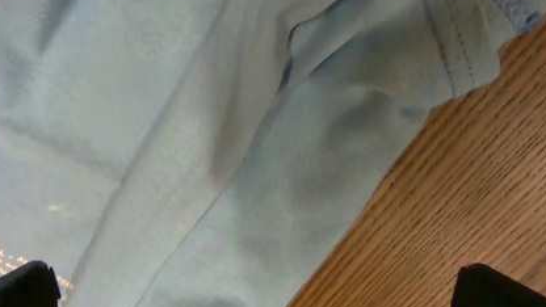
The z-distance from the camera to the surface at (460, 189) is 7.3 inches.
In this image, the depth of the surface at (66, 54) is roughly 7.5 inches.
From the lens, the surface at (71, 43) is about 7.4 inches away.
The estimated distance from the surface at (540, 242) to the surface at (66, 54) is 8.9 inches.
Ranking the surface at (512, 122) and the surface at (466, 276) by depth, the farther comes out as the surface at (512, 122).
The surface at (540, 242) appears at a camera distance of 7.4 inches.
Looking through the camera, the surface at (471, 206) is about 7.4 inches away.
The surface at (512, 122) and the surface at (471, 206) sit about 1.6 inches from each other.
